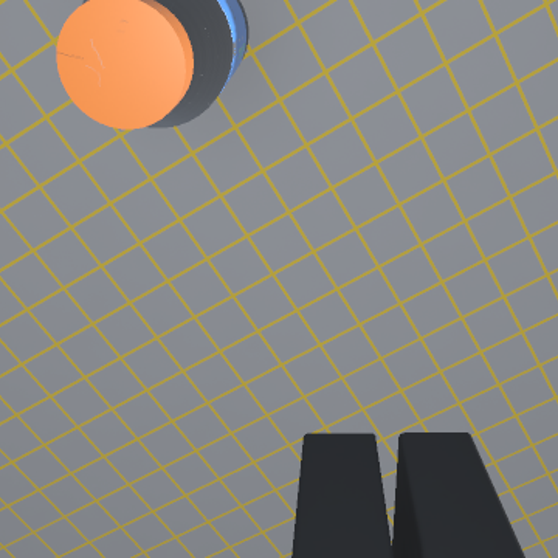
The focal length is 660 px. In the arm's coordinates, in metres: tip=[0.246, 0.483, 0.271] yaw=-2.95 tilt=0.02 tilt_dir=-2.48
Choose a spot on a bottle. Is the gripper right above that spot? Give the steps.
Bottle: pixel (149, 58)
Where the gripper would land: (324, 148)
Offset right in the image: about -0.046 m
Offset up in the image: about 0.049 m
Image right, in the arm's axes = (cos(yaw), sin(yaw)) = (cos(-2.95), sin(-2.95)) = (-0.982, -0.190)
Image up, in the arm's axes = (-sin(yaw), cos(yaw)) = (0.190, -0.982)
Move = offset right * image right + offset up * image up = -0.046 * (-0.982, -0.190) + 0.049 * (0.190, -0.982) = (0.054, -0.039) m
Goal = tip + move = (0.246, 0.483) + (0.054, -0.039) = (0.300, 0.444) m
Length of the move = sqrt(0.054^2 + (-0.039)^2) = 0.067 m
Lined up (within 0.02 m)? 0.067 >= 0.02, so no
